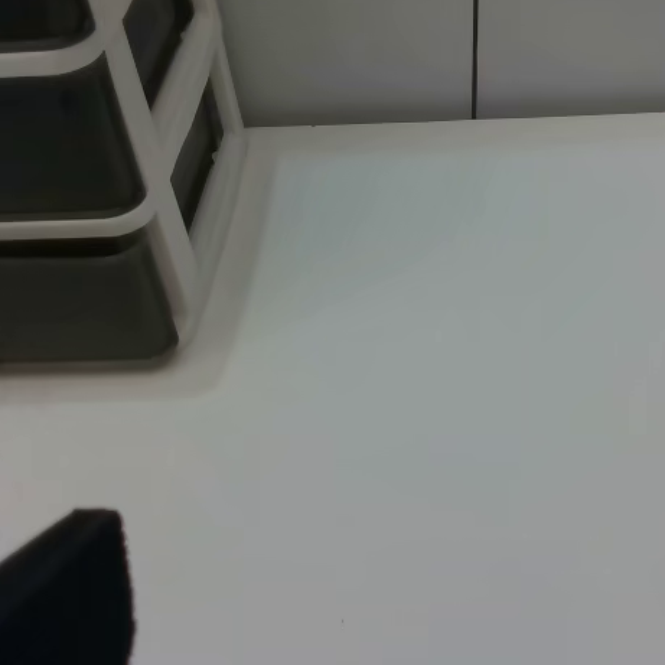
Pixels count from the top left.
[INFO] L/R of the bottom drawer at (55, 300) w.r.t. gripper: left
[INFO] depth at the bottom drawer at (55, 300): 17.8 inches
